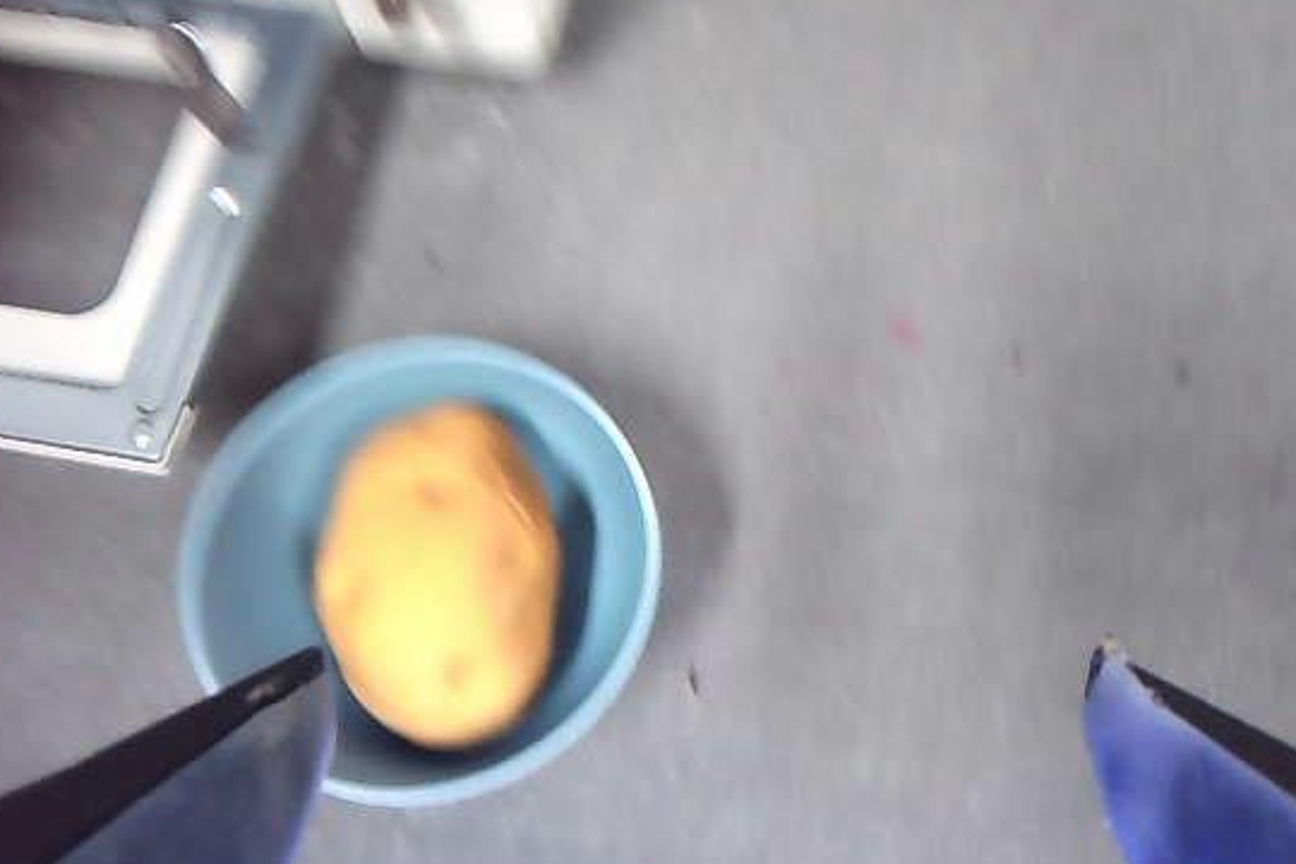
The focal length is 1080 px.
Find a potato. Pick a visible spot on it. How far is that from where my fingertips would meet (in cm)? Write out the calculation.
Where the fingertips would meet: pixel (711, 677), depth ≈ 13.4 cm
Potato: pixel (440, 543), depth ≈ 28.2 cm
Ahead = object depth - fingertip depth = 28.2 - 13.4 = 14.8 cm
Right of the fingertips ≈ -7.1 cm
Down from the fingertips ≈ -0.7 cm
Straight-line distance = sqrt(ahead^2 + right^2 + down^2) = sqrt(14.8^2 + (-7.1)^2 + (-0.7)^2) = 16.4 cm
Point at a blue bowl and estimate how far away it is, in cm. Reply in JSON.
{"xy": [265, 495], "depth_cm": 30.0}
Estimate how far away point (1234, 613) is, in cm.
33.1
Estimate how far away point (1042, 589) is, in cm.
33.3
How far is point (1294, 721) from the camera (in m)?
0.322
